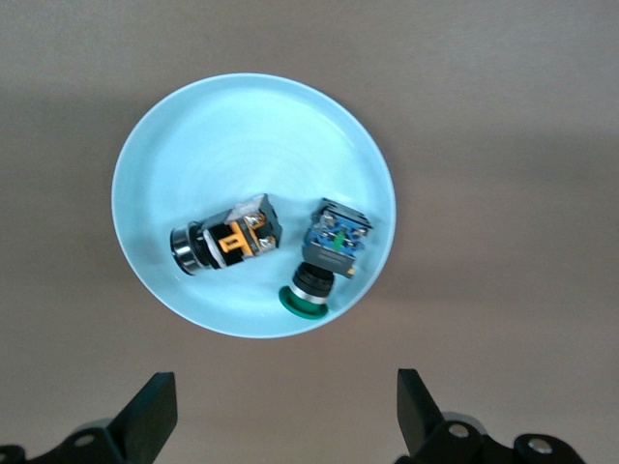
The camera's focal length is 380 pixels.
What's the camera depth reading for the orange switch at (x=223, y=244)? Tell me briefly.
Estimated at 0.234 metres.
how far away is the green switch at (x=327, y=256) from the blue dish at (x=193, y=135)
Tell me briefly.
Looks like 0.117 metres.
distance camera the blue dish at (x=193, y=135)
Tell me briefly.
Estimated at 0.243 metres.
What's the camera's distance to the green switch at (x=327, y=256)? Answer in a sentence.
That's 0.247 metres.
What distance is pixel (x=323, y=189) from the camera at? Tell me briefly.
Estimated at 0.259 metres.
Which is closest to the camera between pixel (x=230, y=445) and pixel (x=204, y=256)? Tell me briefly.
Closer: pixel (x=204, y=256)
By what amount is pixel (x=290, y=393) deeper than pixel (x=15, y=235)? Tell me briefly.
Estimated 0.065 metres.
